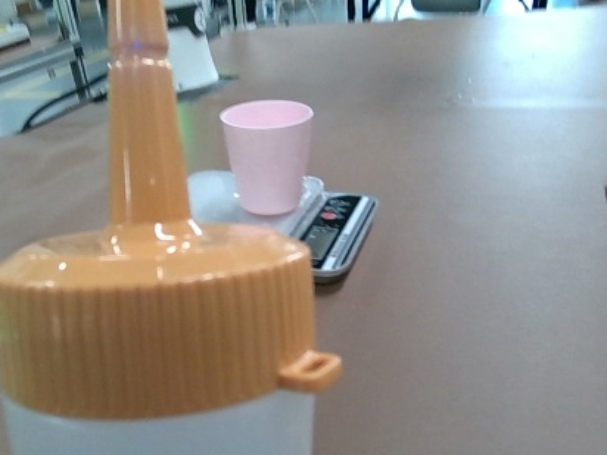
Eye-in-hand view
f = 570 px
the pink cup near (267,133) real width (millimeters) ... 67
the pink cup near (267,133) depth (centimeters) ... 44.9
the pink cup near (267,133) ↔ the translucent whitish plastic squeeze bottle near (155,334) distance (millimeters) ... 396
